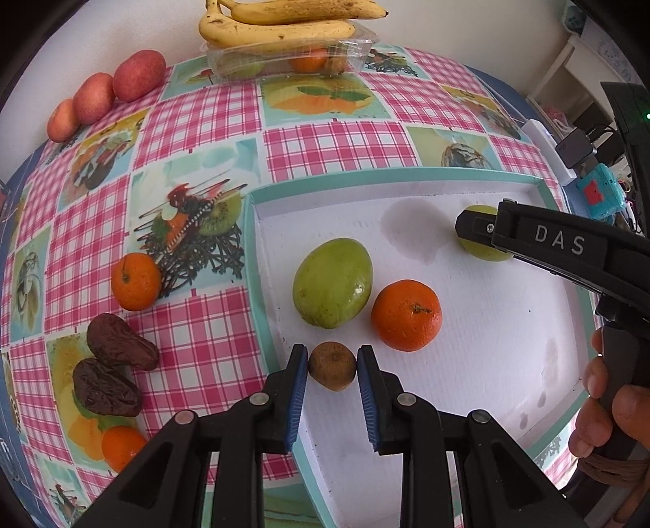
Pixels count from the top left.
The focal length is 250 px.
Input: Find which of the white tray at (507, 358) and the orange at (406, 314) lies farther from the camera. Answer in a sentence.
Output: The white tray lies farther out.
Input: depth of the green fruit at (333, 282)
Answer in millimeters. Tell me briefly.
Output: Around 115 mm.
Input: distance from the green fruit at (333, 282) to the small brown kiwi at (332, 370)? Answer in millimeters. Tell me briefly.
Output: Just about 41 mm.
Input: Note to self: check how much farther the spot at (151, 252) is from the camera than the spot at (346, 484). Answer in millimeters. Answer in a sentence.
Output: That's about 23 mm.
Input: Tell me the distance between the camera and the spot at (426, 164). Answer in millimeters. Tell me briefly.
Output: Roughly 184 mm.
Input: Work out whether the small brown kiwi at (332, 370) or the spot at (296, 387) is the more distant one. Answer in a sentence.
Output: I think the small brown kiwi at (332, 370).
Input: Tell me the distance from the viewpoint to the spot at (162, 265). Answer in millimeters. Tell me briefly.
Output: About 141 mm from the camera.
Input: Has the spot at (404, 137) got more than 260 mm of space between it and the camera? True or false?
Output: false
